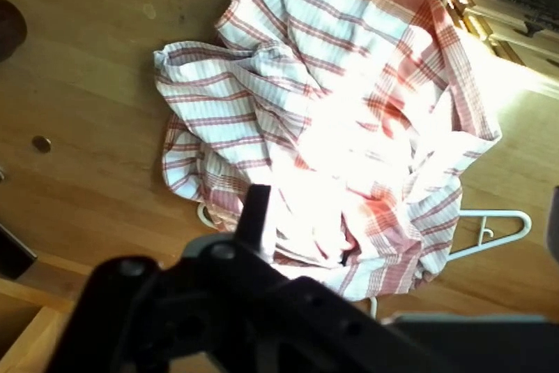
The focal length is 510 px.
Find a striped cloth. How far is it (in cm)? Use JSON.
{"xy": [328, 110], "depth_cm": 55.1}
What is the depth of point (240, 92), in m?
0.563
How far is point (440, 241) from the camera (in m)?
0.639
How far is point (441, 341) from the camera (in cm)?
9.1
